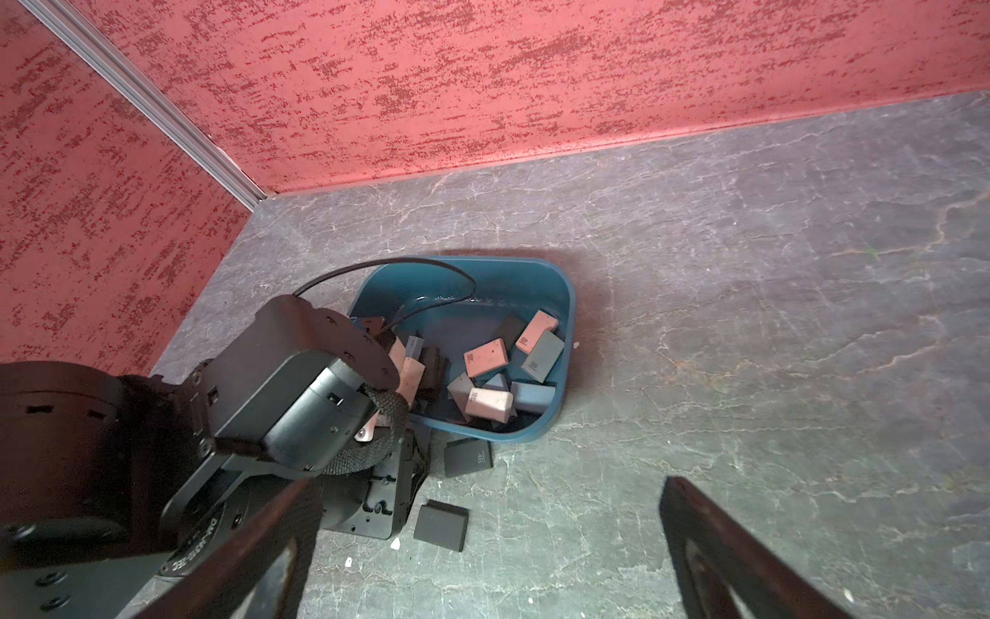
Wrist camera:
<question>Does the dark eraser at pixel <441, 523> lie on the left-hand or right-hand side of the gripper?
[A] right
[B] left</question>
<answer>B</answer>
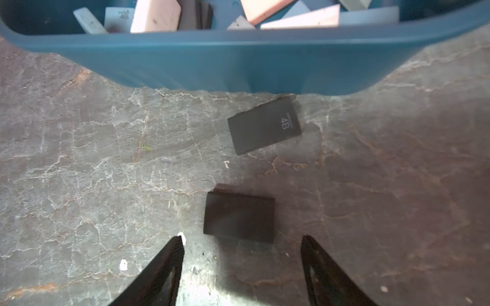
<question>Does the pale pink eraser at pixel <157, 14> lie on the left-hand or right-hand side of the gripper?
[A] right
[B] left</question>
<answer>B</answer>
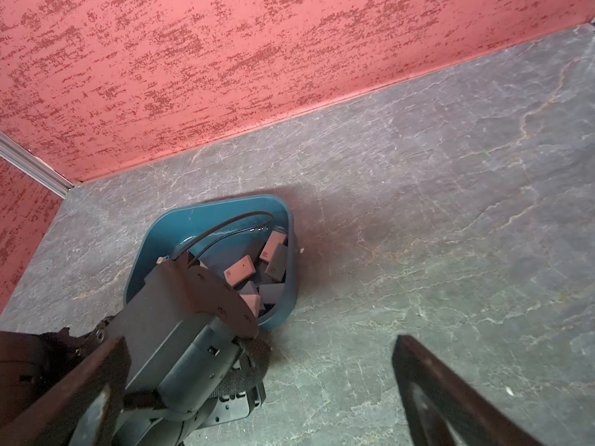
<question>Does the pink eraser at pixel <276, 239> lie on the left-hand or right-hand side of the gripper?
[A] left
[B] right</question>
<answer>B</answer>
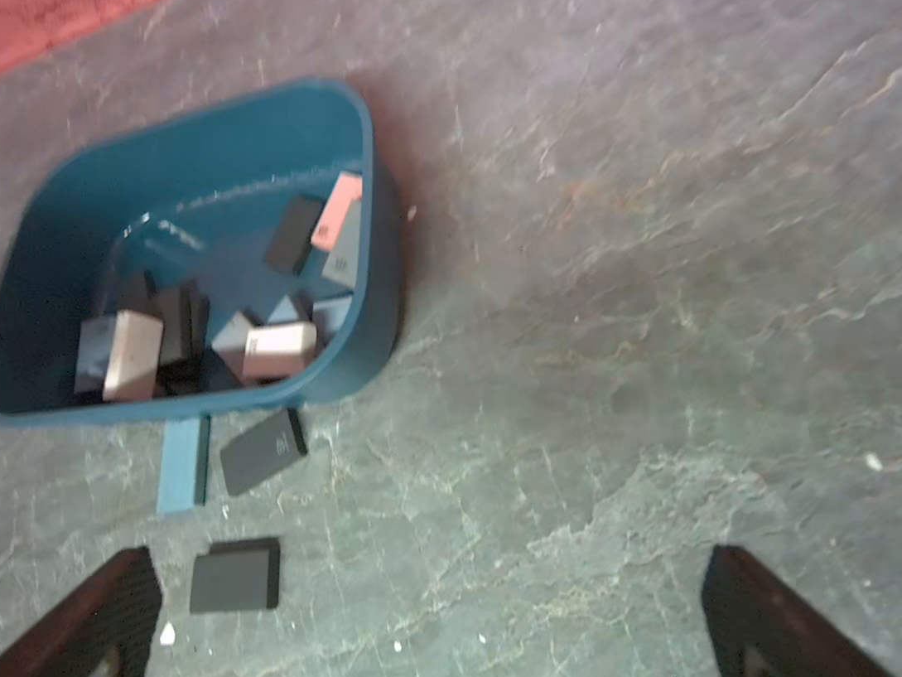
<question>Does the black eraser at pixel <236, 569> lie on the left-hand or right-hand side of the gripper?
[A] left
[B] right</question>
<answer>A</answer>
